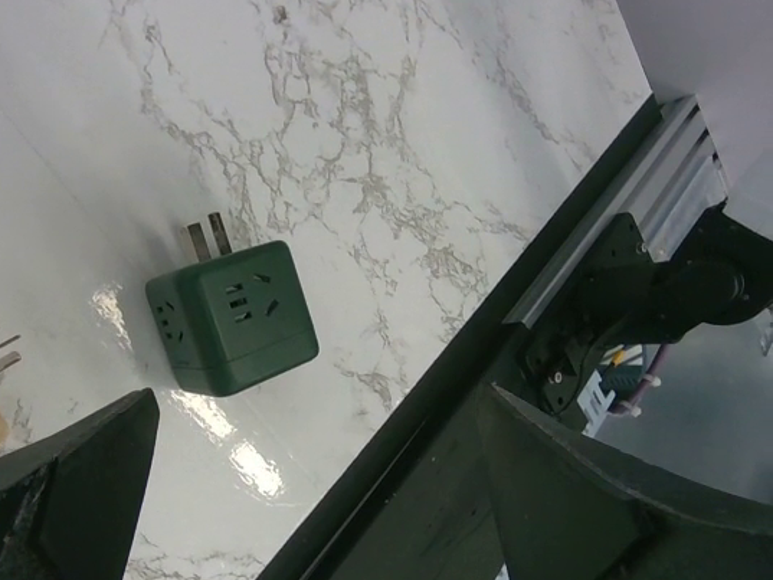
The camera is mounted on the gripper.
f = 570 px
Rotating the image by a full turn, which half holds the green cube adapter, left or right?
left
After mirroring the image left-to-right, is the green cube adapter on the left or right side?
right
